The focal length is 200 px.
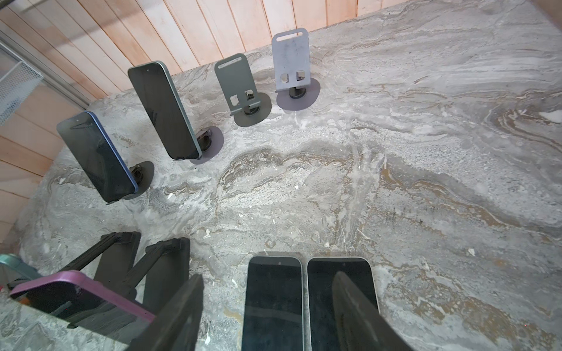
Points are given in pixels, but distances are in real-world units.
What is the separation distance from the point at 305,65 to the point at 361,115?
11.8 cm

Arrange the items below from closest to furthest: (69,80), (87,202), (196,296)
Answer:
1. (196,296)
2. (87,202)
3. (69,80)

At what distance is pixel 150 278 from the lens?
297 mm

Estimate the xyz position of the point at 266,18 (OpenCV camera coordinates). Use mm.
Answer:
(-6, -338, 458)

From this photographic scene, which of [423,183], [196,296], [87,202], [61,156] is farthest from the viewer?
[61,156]

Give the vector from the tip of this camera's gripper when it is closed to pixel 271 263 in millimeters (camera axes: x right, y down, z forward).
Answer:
(2, 56, 154)

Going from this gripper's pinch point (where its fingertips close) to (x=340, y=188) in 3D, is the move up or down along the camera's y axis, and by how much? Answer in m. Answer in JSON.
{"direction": "up", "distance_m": 0.031}

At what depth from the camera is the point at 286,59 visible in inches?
12.65

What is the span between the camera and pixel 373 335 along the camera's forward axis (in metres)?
0.062

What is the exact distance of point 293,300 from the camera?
22.5cm

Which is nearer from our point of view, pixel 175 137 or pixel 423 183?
pixel 423 183

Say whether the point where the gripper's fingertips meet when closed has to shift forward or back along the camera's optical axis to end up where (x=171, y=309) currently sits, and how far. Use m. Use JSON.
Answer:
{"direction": "back", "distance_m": 0.024}

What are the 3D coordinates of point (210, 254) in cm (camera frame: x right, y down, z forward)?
(-8.9, 11.2, 29.2)

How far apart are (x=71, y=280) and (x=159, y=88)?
0.238m

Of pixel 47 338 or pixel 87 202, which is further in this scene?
pixel 87 202

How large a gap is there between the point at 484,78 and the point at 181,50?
2.088 feet

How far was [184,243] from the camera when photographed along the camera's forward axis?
0.308 m

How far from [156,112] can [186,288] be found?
309 mm

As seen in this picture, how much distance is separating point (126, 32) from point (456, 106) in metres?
0.735

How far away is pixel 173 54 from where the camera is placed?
55.3cm

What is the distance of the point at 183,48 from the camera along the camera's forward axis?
0.536 metres

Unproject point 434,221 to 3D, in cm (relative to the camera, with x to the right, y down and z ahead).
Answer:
(18.9, 5.1, 22.5)

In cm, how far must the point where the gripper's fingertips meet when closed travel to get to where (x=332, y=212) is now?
18.9

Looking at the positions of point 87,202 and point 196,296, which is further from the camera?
point 87,202

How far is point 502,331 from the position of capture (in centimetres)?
17.4

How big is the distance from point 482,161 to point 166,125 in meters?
0.441

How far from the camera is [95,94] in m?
0.695
